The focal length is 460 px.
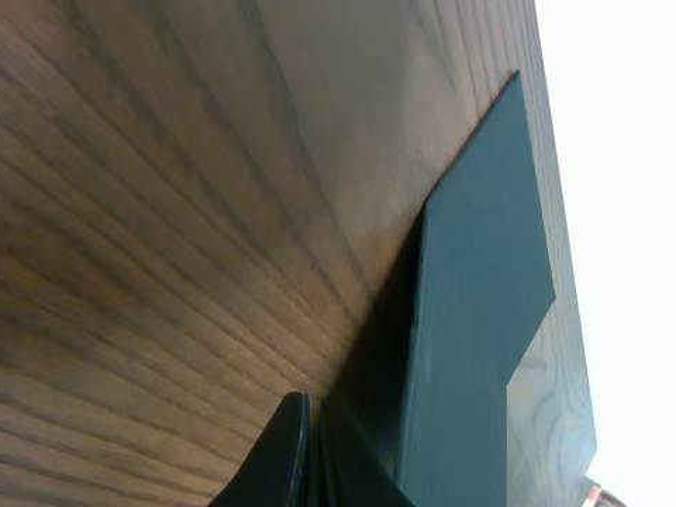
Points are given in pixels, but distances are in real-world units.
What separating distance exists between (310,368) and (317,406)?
0.020 meters

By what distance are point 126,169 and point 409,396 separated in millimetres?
107

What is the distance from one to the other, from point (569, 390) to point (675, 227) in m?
0.277

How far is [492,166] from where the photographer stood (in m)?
0.215

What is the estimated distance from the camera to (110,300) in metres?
0.101

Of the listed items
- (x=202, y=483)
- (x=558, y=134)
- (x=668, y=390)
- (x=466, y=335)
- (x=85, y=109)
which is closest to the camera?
(x=85, y=109)

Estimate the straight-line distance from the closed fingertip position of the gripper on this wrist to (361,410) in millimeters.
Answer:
109

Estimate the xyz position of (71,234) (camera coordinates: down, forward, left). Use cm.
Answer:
(-0.4, 9.0, 5.5)

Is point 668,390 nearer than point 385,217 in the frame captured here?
No

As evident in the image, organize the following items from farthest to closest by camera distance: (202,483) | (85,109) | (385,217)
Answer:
1. (385,217)
2. (202,483)
3. (85,109)

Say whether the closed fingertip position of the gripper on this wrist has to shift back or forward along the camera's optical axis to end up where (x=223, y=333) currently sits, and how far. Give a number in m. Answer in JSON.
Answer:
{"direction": "forward", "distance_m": 0.033}

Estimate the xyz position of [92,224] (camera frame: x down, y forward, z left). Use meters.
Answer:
(-0.006, 0.093, 0.052)

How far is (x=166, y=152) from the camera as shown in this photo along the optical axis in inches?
3.95

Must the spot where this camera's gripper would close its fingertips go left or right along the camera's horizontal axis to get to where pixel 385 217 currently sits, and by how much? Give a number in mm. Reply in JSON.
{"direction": "right", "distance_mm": 23}

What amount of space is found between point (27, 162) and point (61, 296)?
0.093 feet

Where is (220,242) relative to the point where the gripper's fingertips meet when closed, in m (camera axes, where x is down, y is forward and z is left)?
(-0.037, 0.023, 0.024)

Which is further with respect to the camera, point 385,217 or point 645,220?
point 645,220

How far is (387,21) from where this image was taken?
0.139 m

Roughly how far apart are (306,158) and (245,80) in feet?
0.096

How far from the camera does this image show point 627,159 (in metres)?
0.266

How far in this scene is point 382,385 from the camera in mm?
203

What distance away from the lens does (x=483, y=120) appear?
0.199m

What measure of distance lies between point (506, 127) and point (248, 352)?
0.514ft

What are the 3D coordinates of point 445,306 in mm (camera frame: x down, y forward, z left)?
(23, 200, -46)

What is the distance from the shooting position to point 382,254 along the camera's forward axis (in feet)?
0.569

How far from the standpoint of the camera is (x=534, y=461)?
0.495 meters

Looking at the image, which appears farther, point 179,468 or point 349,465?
point 179,468
